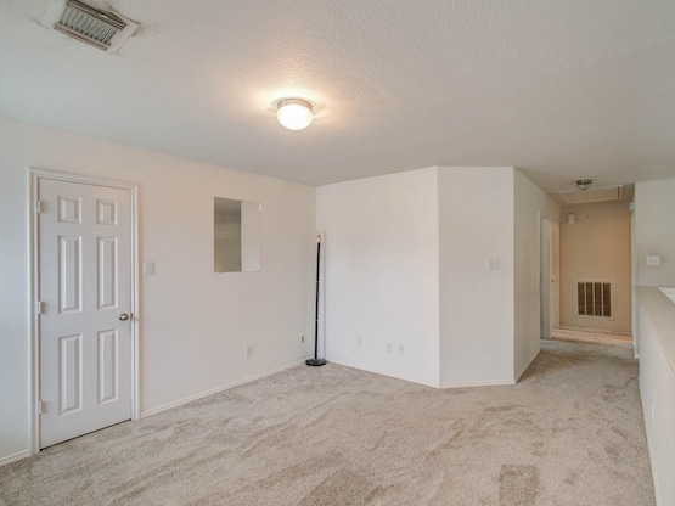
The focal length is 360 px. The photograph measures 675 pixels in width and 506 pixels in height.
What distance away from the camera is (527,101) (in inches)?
84.2

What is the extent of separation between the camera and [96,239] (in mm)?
2938

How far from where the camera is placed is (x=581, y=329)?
6.47 meters

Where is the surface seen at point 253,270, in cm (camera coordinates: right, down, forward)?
(-96, 20, 413)

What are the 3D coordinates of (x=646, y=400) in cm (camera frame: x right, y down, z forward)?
(245, 117, 277)

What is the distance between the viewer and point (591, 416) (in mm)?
3009

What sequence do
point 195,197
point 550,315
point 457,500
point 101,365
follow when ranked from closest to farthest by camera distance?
point 457,500, point 101,365, point 195,197, point 550,315

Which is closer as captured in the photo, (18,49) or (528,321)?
(18,49)

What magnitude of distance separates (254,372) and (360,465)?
203 cm

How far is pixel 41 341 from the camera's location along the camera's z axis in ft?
8.70

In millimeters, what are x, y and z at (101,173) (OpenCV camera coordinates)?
(-1931, -653, 2965)

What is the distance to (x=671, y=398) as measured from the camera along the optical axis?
146 cm

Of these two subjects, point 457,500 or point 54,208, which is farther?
point 54,208

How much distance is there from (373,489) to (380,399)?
135cm

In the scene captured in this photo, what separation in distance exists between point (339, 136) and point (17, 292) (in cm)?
258

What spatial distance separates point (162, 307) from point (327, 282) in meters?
2.09

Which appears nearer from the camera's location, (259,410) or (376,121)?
(376,121)

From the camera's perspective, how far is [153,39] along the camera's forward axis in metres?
1.57

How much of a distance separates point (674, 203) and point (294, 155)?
4.68 m

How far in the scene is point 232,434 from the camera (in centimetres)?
282

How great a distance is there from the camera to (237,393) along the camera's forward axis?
3.66 meters

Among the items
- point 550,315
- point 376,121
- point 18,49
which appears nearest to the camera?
point 18,49

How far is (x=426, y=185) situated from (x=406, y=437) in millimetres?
2503
